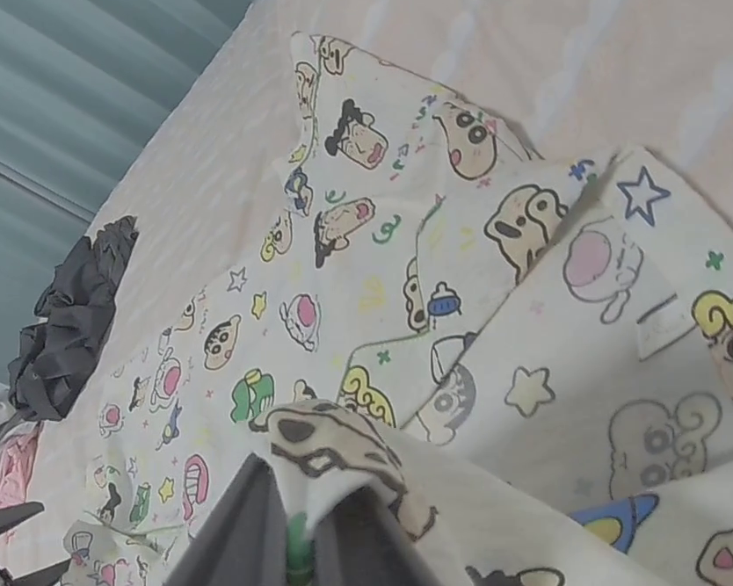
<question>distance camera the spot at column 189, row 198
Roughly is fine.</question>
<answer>687 millimeters.</answer>
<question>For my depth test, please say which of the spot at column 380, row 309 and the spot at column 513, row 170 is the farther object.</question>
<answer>The spot at column 380, row 309.</answer>
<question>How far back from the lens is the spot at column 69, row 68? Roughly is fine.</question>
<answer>1230 millimeters.</answer>
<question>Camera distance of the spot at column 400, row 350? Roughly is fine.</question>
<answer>249 millimeters.</answer>
